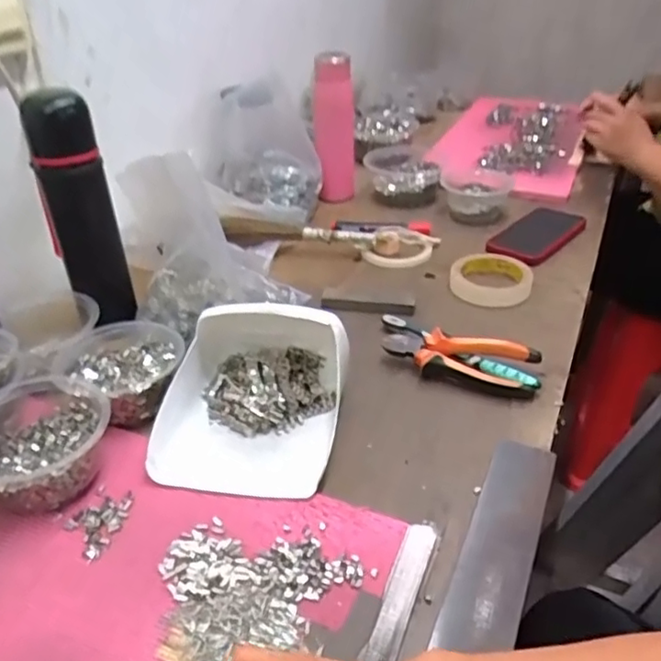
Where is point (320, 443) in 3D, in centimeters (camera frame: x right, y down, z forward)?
(-0.8, 9.7, 52.8)

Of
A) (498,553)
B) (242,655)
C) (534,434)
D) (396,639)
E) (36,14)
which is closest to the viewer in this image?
(242,655)

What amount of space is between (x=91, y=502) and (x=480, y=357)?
1.248 feet

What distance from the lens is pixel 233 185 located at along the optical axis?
2.989ft

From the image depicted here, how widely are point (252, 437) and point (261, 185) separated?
0.47m

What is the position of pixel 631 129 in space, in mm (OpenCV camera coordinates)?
(492, -328, 1014)

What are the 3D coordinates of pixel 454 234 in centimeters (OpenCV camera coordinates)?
(19.3, -14.9, 96.1)

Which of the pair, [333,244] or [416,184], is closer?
[333,244]

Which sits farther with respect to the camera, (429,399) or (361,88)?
(361,88)

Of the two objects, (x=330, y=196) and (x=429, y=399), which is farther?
(x=330, y=196)

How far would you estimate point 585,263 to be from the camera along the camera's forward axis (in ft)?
2.64

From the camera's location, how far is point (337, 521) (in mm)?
467

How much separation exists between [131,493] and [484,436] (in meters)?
0.30

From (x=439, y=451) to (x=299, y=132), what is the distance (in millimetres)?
543

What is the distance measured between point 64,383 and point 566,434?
1.16m

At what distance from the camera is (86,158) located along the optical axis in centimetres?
61.2

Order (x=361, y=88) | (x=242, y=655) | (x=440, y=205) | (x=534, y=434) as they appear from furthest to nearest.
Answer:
(x=361, y=88) > (x=440, y=205) > (x=534, y=434) > (x=242, y=655)

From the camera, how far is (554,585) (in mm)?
1068

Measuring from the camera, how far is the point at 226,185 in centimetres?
91.2

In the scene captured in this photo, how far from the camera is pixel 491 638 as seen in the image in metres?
0.40

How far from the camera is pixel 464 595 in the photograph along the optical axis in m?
0.42

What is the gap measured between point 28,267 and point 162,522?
0.39 m

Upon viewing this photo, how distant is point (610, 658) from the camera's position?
0.33 meters
